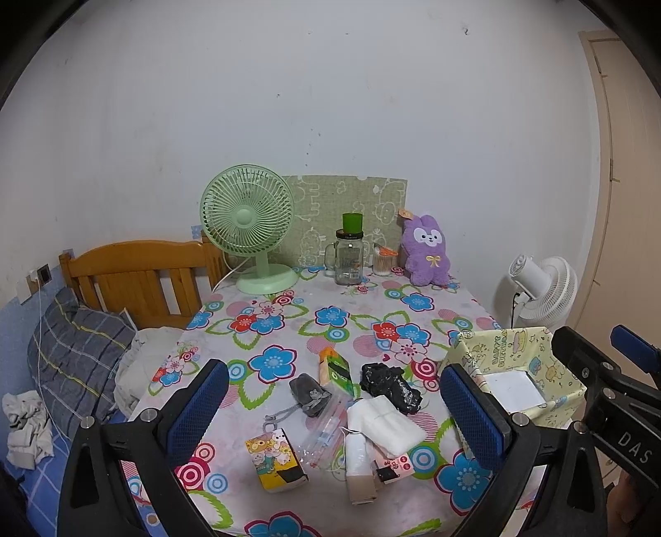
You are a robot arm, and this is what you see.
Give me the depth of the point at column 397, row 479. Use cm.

22.4 cm or so.

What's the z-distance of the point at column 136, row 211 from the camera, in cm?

About 67.6 cm.

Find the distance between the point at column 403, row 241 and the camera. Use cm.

72.7 cm from the camera.

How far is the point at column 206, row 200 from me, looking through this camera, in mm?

I'd estimate 488 mm.

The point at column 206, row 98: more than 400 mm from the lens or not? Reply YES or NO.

YES

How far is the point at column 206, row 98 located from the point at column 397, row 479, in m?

0.978 m or so.

